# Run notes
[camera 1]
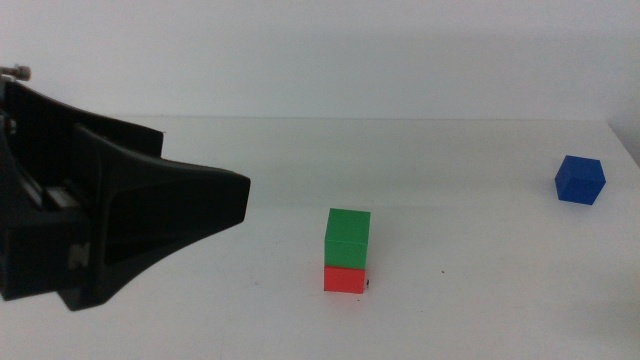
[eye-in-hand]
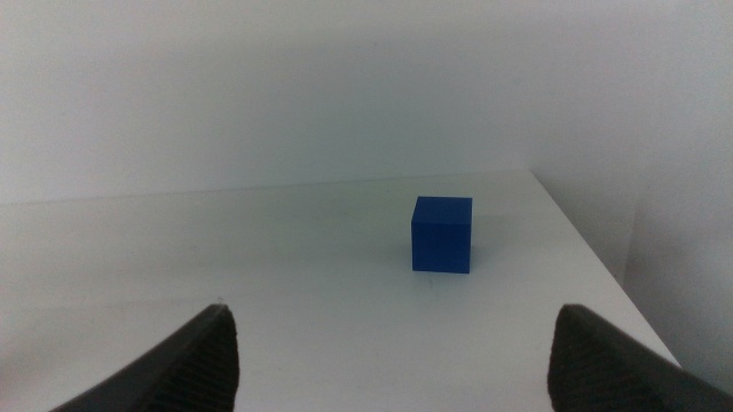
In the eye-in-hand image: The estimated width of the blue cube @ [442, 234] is 50mm.
